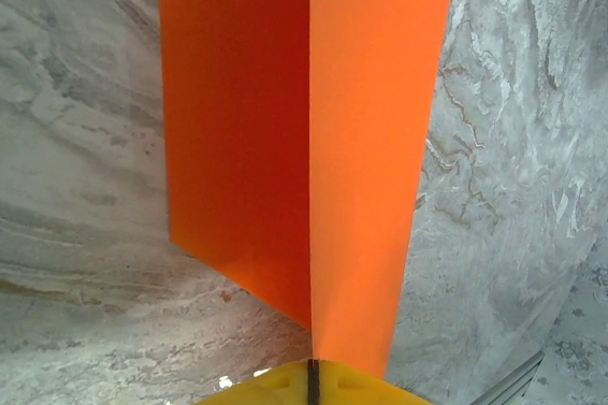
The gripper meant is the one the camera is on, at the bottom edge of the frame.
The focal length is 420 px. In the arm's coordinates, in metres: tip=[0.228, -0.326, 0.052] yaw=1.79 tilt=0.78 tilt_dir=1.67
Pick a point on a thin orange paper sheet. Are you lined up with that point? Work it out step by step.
Thin orange paper sheet: at (249, 161)
Going straight down, the gripper lands at: (213, 302)
Error right in the image ~ 0.000 m
Error up in the image ~ 0.048 m
Image right, in the arm's axes = (cos(yaw), sin(yaw)) = (cos(1.79), sin(1.79)) = (-0.217, 0.976)
Image up, in the arm's axes = (-sin(yaw), cos(yaw)) = (-0.976, -0.217)
Move = error right * image right + error up * image up = 0.000 * (-0.217, 0.976) + 0.048 * (-0.976, -0.217) = (-0.047, -0.010) m
Goal = tip + move = (0.228, -0.326) + (-0.047, -0.010) = (0.181, -0.336) m
Distance to move = sqrt((-0.047)**2 + (-0.010)**2) = 0.048 m
Lined up (within 0.02 m)? 0.048 >= 0.02, so no
